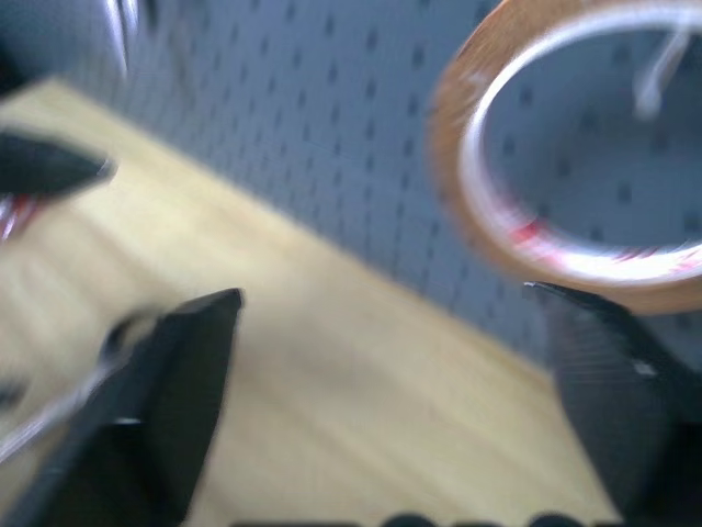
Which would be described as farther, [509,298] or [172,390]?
[509,298]

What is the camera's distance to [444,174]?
0.171 m

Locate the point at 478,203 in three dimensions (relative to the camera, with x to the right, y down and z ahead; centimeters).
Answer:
(5.3, -2.4, 17.3)

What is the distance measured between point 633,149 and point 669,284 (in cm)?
5.5

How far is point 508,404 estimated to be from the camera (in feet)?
0.940

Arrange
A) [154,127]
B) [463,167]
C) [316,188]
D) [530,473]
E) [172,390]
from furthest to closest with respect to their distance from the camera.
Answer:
[154,127] > [316,188] > [530,473] > [463,167] > [172,390]

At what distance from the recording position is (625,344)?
0.235ft

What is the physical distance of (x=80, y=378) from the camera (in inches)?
11.76

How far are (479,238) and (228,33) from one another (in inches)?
7.67

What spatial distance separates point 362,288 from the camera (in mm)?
339

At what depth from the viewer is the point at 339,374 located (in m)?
0.300

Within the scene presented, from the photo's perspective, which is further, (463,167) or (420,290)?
(420,290)

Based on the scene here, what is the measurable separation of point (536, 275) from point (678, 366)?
0.337 feet

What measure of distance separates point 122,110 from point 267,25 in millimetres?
274

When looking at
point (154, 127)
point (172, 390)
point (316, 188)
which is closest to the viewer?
point (172, 390)

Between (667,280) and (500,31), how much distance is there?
10.2cm

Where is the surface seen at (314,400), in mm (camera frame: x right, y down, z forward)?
(-21, 92, 290)

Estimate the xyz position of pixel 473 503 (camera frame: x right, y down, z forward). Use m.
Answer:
(0.076, 0.142, 0.254)

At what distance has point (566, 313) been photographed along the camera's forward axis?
3.53 inches

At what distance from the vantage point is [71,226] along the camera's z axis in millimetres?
383

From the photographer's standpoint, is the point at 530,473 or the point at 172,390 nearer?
the point at 172,390

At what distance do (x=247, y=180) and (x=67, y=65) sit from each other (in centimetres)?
26.4

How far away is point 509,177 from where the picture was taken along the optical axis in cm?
20.7
